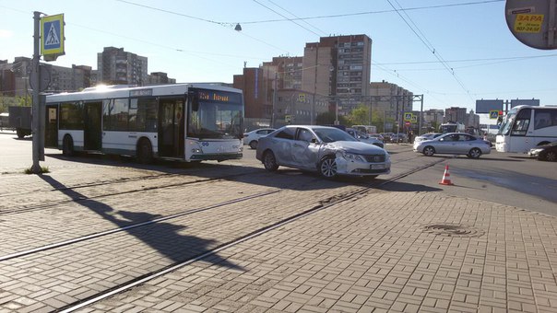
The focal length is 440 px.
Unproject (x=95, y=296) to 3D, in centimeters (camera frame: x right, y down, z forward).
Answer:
(-163, 125, 391)

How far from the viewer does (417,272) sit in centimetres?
473

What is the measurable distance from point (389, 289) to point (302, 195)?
598 centimetres

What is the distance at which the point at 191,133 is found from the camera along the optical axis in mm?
15000

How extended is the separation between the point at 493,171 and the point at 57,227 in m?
16.8

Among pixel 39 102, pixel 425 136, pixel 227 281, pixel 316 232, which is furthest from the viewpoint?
pixel 425 136

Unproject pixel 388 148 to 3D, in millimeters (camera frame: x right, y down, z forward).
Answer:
(10590, -753, 42219)

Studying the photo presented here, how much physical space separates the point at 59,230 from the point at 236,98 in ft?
35.7

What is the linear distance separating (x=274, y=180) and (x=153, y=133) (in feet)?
19.4

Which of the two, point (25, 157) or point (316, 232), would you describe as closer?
point (316, 232)

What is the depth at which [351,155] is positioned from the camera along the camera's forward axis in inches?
486

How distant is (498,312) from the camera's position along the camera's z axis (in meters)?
3.68

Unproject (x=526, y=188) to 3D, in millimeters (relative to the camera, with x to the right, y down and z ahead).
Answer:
(7226, 928, 12820)

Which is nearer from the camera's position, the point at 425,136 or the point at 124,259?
the point at 124,259

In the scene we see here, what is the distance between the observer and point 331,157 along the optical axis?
1279 cm

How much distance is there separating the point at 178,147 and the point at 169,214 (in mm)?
8038

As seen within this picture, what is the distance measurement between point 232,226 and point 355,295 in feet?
10.3

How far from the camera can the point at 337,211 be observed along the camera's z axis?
828 centimetres

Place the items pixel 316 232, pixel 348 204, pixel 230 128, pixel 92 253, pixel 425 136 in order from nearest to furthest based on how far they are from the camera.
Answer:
pixel 92 253 → pixel 316 232 → pixel 348 204 → pixel 230 128 → pixel 425 136

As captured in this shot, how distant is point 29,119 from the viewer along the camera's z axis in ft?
47.5

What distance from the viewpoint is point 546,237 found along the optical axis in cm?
647

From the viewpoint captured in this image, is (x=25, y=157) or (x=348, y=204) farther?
(x=25, y=157)

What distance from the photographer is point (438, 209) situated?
8.68 meters
